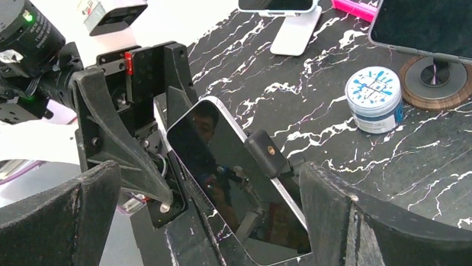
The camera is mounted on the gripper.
1. Can you see if the phone at x=457, y=26 is left of the fingertips?
No
2. how far forward must the claw go to be level with the phone at x=457, y=26
Roughly is fine. Don't use digits.
Two hundred thirty-five millimetres
